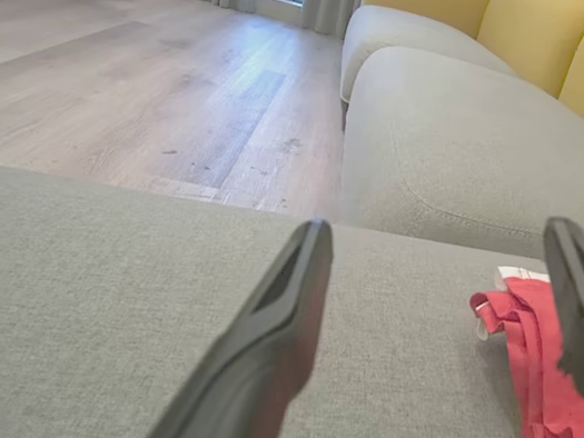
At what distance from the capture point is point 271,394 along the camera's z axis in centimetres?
7.7

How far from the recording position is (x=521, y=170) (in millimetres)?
678

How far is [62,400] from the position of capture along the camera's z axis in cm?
24.2

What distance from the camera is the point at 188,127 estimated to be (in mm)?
1592

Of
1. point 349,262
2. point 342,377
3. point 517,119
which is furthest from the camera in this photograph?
point 517,119

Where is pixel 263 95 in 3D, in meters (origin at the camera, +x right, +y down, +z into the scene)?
(-0.097, -0.443, 2.013)

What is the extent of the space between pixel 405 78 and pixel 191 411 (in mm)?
1124

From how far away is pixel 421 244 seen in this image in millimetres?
443

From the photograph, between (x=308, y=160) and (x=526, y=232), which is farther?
(x=308, y=160)

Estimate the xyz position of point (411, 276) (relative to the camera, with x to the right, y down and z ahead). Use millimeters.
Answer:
(80, 40, 369)

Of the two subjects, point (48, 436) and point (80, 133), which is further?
point (80, 133)

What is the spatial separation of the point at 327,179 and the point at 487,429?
4.036 feet

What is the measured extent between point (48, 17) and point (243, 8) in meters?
1.482

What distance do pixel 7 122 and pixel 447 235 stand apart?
3.808 ft

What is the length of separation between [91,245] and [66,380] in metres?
0.114

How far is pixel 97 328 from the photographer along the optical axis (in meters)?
0.281

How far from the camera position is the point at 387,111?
0.941m

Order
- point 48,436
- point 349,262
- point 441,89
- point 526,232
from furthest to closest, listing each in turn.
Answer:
point 441,89
point 526,232
point 349,262
point 48,436

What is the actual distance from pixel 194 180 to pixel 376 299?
3.337ft

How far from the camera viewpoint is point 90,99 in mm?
1640

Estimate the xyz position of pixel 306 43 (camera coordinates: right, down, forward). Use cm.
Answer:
(8.0, -98.2, 308.8)

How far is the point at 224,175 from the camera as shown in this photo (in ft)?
4.444

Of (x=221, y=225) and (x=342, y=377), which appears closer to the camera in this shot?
(x=342, y=377)
